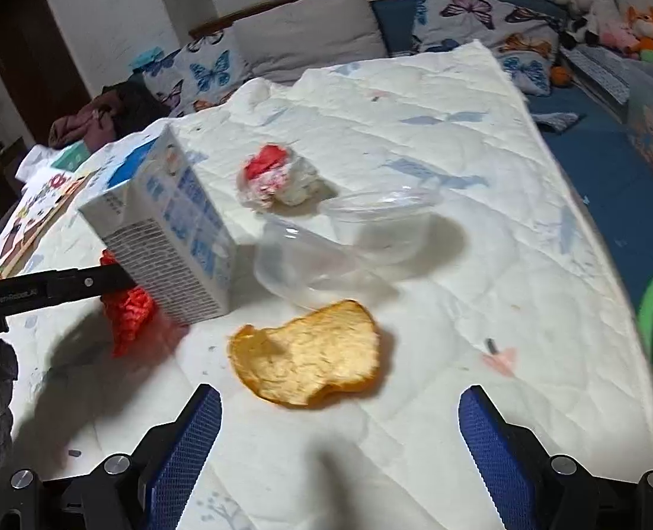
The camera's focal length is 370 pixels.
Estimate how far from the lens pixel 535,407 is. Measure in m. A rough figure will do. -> 0.14
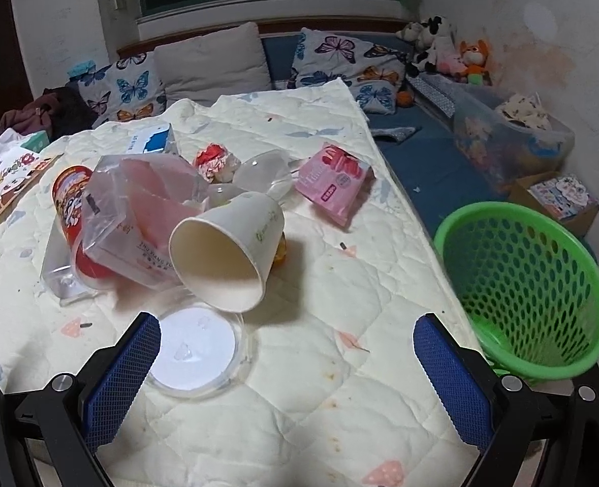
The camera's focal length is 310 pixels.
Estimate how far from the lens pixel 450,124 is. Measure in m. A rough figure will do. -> 1.16
